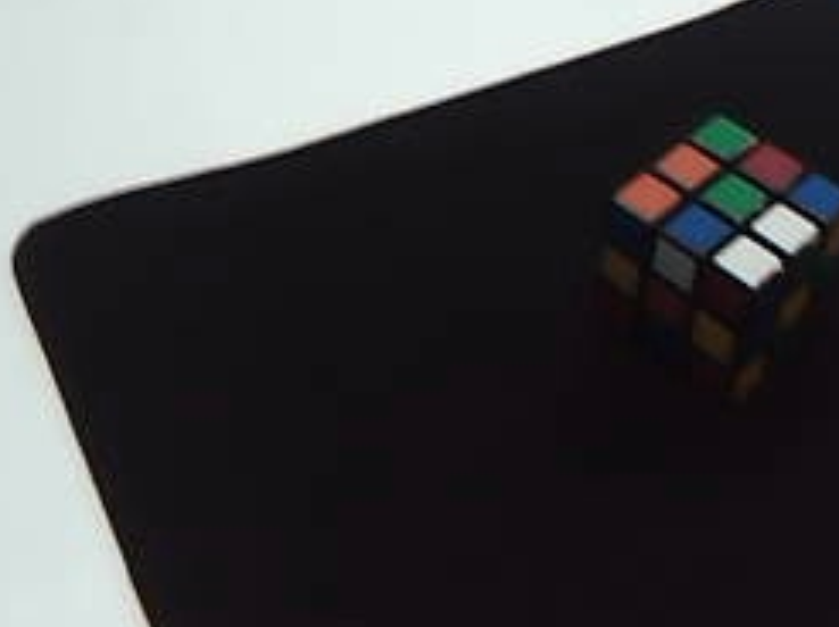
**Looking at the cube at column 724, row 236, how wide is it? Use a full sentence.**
The true width of the cube at column 724, row 236 is 3 in.

